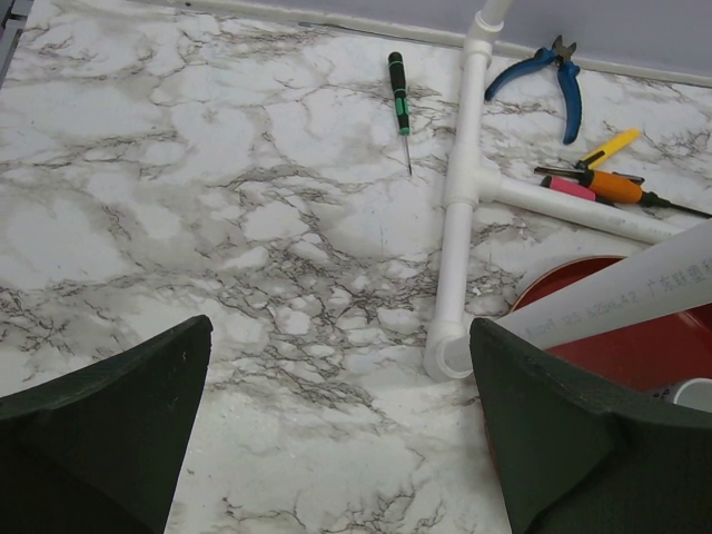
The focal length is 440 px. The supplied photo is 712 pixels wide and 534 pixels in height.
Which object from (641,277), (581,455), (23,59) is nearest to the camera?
(581,455)

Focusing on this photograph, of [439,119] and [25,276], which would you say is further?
[439,119]

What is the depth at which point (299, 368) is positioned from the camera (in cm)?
36.7

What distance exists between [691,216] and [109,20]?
677 millimetres

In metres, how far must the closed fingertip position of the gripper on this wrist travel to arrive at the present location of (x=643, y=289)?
0.110

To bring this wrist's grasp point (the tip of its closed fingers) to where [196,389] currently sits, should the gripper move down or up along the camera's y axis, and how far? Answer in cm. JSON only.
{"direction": "down", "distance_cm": 1.8}

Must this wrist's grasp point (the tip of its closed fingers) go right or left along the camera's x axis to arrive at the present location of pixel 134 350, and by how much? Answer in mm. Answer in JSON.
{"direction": "left", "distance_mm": 50}

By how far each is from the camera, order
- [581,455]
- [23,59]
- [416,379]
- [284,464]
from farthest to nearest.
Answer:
[23,59] → [416,379] → [284,464] → [581,455]

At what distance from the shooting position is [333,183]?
1.419 ft

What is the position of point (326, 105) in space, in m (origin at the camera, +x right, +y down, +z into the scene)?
(-0.035, -0.178, 0.464)

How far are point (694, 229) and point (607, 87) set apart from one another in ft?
1.653

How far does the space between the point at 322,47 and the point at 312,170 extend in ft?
0.538

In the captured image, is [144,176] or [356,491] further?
[144,176]

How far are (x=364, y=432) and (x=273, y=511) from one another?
0.090 m

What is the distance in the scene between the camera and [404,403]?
1.219 ft

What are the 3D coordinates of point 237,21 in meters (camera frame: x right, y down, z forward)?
(-0.137, -0.280, 0.483)

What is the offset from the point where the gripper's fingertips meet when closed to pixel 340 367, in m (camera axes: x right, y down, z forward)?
(-0.009, 0.063, 0.224)

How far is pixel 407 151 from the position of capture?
0.460 m

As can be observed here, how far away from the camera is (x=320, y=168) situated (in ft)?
1.431

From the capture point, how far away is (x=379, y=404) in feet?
1.207

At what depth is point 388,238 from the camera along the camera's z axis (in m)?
0.422

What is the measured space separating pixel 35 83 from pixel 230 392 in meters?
0.356

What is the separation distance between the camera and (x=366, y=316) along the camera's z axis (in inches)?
15.43

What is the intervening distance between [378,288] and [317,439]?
0.461 ft

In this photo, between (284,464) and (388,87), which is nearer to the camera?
(284,464)

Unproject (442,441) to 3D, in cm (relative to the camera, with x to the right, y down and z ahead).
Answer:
(6.9, 14.2, 36.6)

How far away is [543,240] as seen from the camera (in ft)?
1.474
